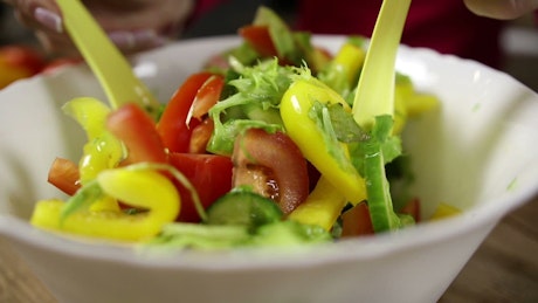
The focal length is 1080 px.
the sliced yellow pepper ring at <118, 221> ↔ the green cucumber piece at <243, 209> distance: 54 millimetres.
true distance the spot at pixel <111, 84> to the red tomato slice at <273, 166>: 153 millimetres.
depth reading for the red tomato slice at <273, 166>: 503 millimetres.
